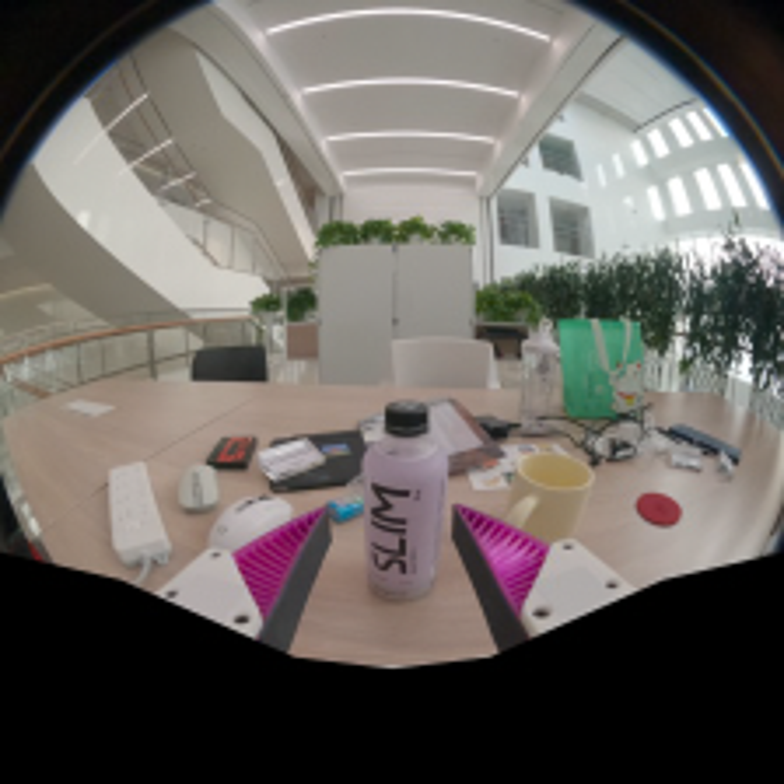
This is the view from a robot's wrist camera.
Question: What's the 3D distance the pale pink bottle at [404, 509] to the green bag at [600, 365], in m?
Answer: Roughly 0.696 meters.

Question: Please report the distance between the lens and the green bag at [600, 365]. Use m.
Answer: The depth is 0.644 meters.

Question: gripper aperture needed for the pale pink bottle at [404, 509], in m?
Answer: Around 0.058 meters, I'd say.

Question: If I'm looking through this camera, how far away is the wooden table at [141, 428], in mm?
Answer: It's roughly 575 millimeters from the lens.

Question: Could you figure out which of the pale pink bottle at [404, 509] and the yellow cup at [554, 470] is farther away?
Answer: The yellow cup sits farther back.

